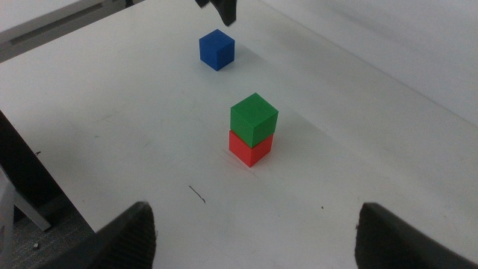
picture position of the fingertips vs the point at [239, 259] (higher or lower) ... Higher.
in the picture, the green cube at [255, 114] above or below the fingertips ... Above.
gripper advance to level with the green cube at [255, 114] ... 0.36 meters.
